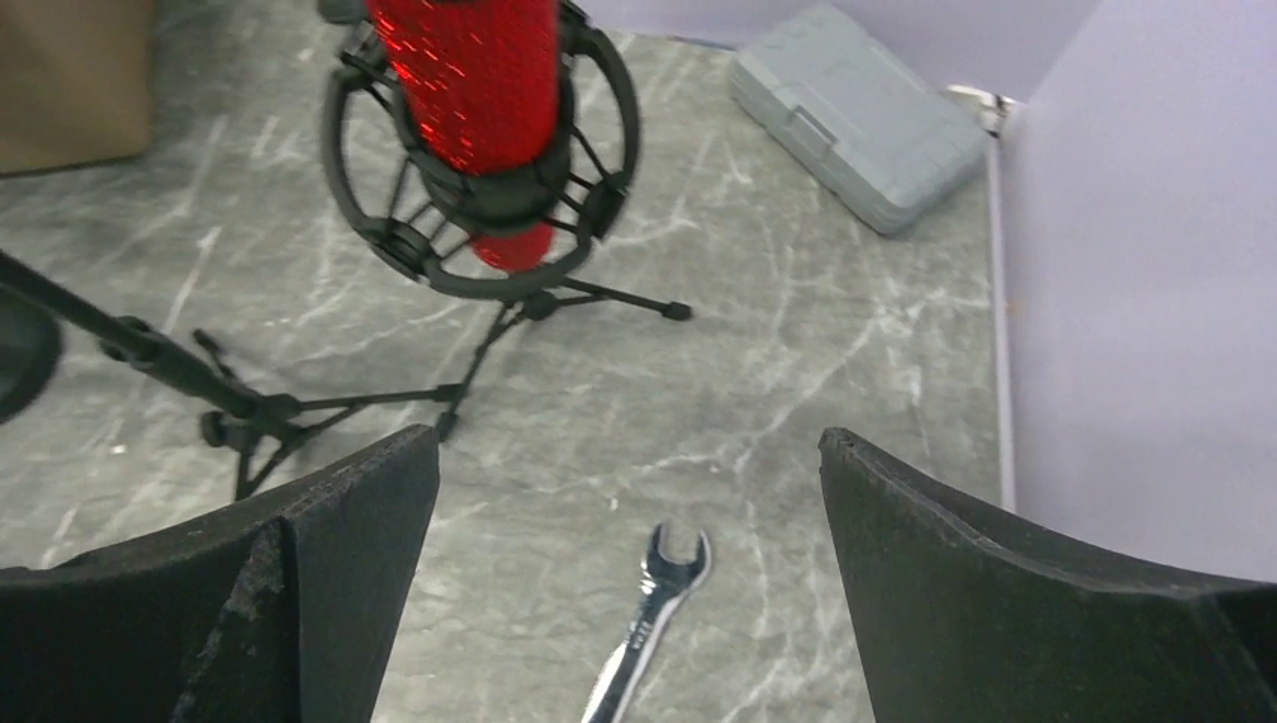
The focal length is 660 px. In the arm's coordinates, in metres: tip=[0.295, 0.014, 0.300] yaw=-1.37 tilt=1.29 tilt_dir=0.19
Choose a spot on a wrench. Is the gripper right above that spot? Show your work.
Wrench: pixel (672, 579)
Going straight down, the gripper lands at: (623, 575)
Offset right in the image ≈ 0.031 m
Offset up in the image ≈ -0.002 m
Image right, in the arm's axes = (cos(yaw), sin(yaw)) = (cos(-1.37), sin(-1.37)) = (0.199, -0.980)
Image up, in the arm's axes = (-sin(yaw), cos(yaw)) = (0.980, 0.199)
Move = offset right × image right + offset up × image up = 0.031 × (0.199, -0.980) + (-0.002) × (0.980, 0.199) = (0.004, -0.031) m
Target = tip + move = (0.295, 0.014) + (0.004, -0.031) = (0.299, -0.017) m
Length of the move = √(0.004² + (-0.031)²) = 0.031 m
Lined up (within 0.02 m)? 0.031 ≥ 0.02, so no
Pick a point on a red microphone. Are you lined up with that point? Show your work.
Red microphone: pixel (472, 48)
Going straight down, the gripper lands at: (623, 575)
Offset right in the image ≈ -0.033 m
Offset up in the image ≈ 0.067 m
Image right, in the arm's axes = (cos(yaw), sin(yaw)) = (cos(-1.37), sin(-1.37)) = (0.199, -0.980)
Image up, in the arm's axes = (-sin(yaw), cos(yaw)) = (0.980, 0.199)
Move = offset right × image right + offset up × image up = -0.033 × (0.199, -0.980) + 0.067 × (0.980, 0.199) = (0.059, 0.046) m
Target = tip + move = (0.295, 0.014) + (0.059, 0.046) = (0.354, 0.060) m
Length of the move = √(0.059² + 0.046²) = 0.075 m
Lined up (within 0.02 m)? 0.075 ≥ 0.02, so no
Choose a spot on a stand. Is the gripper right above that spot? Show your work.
Stand: pixel (255, 417)
Going straight down, the gripper lands at: (623, 575)
Offset right in the image ≈ -0.213 m
Offset up in the image ≈ 0.075 m
Image right, in the arm's axes = (cos(yaw), sin(yaw)) = (cos(-1.37), sin(-1.37)) = (0.199, -0.980)
Image up, in the arm's axes = (-sin(yaw), cos(yaw)) = (0.980, 0.199)
Move = offset right × image right + offset up × image up = -0.213 × (0.199, -0.980) + 0.075 × (0.980, 0.199) = (0.031, 0.224) m
Target = tip + move = (0.295, 0.014) + (0.031, 0.224) = (0.326, 0.238) m
Length of the move = √(0.031² + 0.224²) = 0.226 m
Lined up (within 0.02 m)? 0.226 ≥ 0.02, so no
